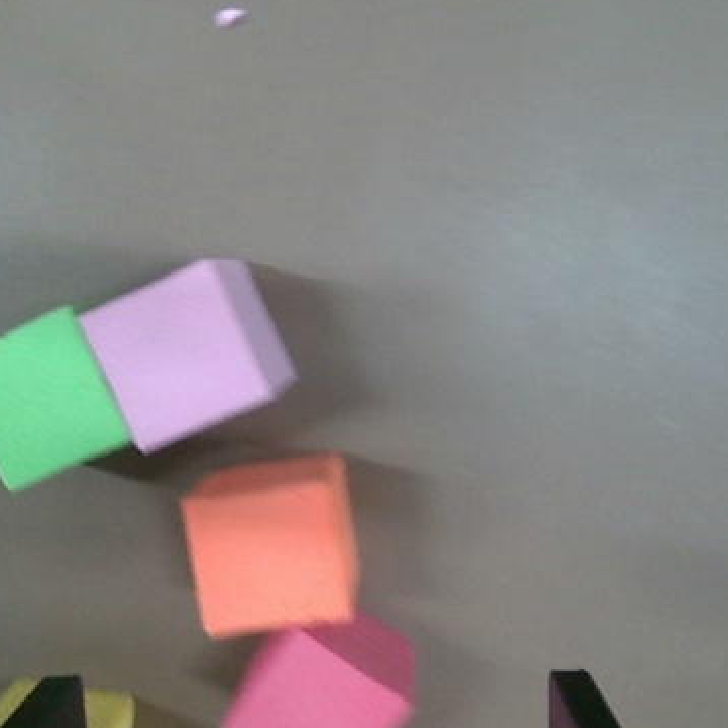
(1) In a mirror-image copy of the picture, is the green block at column 33, row 391 farther left than the mauve-pink block at column 188, row 346?
Solution: No.
(2) To nest the mauve-pink block at column 188, row 346 onto the green block at column 33, row 391, which horizontal direction must the mauve-pink block at column 188, row 346 move as the camera sees it: right or left?
Solution: Left.
